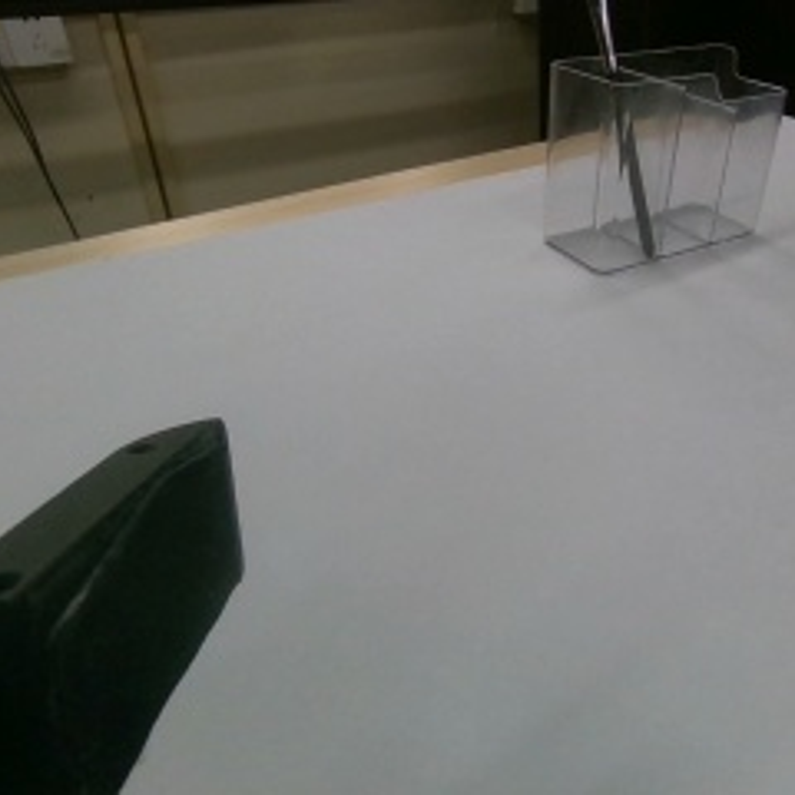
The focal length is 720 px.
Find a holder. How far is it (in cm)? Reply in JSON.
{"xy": [660, 127], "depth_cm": 36.2}
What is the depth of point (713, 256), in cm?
42.0
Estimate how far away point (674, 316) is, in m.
0.361
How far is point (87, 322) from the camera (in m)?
0.344
